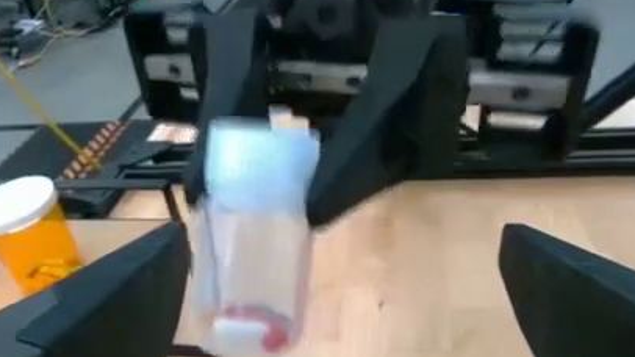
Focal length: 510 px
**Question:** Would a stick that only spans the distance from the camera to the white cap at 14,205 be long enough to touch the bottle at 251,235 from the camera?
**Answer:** Yes

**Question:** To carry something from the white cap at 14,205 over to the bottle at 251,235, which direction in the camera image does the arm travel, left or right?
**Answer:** Right

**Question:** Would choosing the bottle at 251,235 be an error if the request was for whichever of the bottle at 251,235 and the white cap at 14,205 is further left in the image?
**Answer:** Yes

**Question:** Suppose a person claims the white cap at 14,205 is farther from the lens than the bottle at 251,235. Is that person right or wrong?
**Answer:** Right

